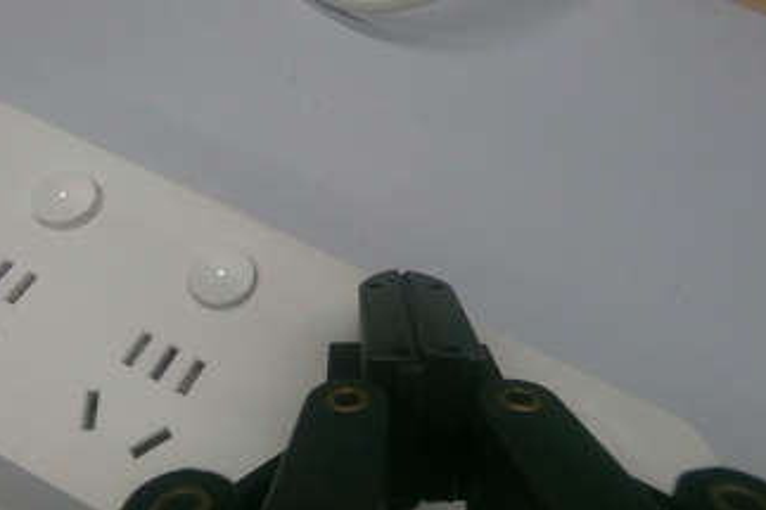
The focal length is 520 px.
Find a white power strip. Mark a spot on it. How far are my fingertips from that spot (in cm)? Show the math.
Where the fingertips would meet: pixel (383, 324), depth ≈ 11.2 cm
White power strip: pixel (86, 314), depth ≈ 10.7 cm
Forward = object depth - fingertip depth = 10.7 - 11.2 = -0.5 cm
Right of the fingertips ≈ -6.2 cm
Down from the fingertips ≈ -0.2 cm
Total distance = sqrt(forward^2 + right^2 + down^2) = sqrt((-0.5)^2 + (-6.2)^2 + (-0.2)^2) = 6.2 cm
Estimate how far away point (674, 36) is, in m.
0.216
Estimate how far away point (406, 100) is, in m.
0.186
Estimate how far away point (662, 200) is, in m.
0.176
